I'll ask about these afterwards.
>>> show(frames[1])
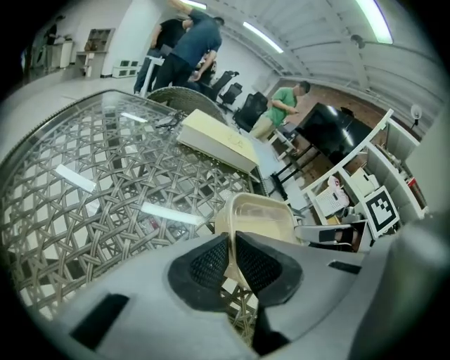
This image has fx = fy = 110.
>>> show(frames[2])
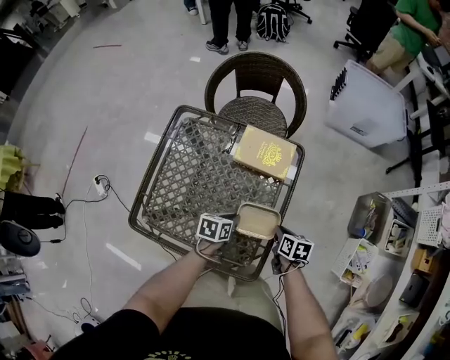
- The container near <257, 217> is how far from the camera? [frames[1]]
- ~15.2 cm
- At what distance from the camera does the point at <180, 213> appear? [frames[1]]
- ~15.0 cm
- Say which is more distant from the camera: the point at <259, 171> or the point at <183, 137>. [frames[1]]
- the point at <259, 171>
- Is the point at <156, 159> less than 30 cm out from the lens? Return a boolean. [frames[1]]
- true
